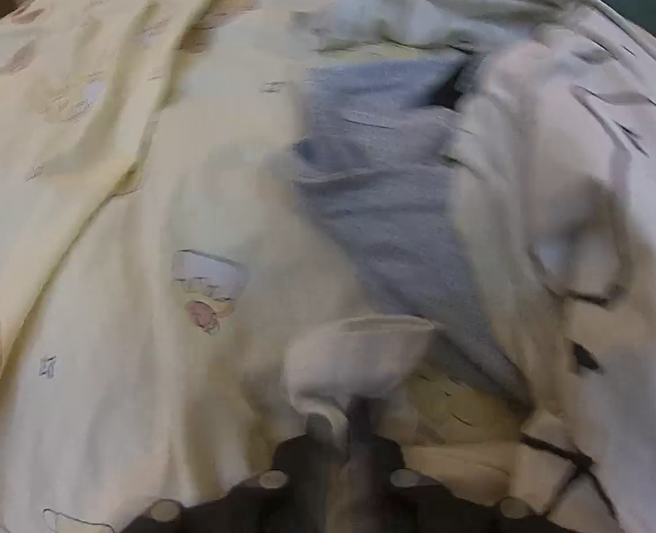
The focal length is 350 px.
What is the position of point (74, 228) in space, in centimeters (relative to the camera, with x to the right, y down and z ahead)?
(-10.7, -2.0, 12.0)

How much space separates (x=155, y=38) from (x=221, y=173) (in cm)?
14.0

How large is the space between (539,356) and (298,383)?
7.7cm

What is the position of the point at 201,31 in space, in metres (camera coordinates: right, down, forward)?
(-0.080, -0.152, 0.177)

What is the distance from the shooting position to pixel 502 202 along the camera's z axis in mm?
106

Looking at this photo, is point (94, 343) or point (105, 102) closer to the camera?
point (94, 343)

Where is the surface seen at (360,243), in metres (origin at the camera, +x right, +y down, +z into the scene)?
(0.011, -0.008, 0.118)

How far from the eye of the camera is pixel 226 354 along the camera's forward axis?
105 millimetres

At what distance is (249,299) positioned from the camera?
11.3 centimetres

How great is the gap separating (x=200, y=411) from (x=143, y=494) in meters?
0.037

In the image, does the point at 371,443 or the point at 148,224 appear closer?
the point at 371,443

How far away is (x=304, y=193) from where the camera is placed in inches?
4.97

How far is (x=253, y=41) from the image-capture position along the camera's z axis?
17.4 centimetres

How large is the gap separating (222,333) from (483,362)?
3.36 inches

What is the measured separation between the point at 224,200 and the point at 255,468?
0.312 ft

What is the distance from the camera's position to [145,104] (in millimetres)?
147

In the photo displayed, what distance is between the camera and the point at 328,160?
131 mm

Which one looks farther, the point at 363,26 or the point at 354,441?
the point at 363,26

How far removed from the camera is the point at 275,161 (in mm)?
138

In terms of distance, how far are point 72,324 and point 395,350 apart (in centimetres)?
11.8

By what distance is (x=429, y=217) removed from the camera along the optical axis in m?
0.115
